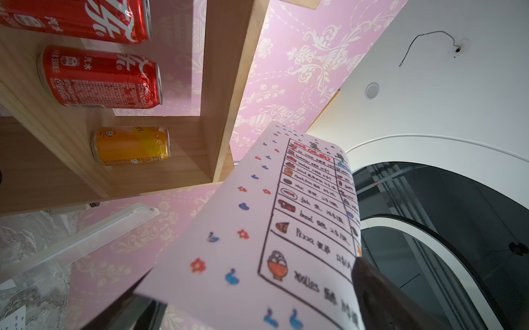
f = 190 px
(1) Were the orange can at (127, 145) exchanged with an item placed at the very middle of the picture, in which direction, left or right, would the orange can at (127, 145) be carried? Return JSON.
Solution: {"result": "right"}
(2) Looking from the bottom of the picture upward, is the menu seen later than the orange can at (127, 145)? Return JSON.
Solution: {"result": "no"}
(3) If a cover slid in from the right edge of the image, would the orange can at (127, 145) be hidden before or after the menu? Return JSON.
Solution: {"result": "after"}
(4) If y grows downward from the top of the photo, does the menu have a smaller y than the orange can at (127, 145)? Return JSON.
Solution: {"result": "no"}
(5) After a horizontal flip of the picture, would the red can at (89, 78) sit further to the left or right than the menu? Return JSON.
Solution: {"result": "right"}
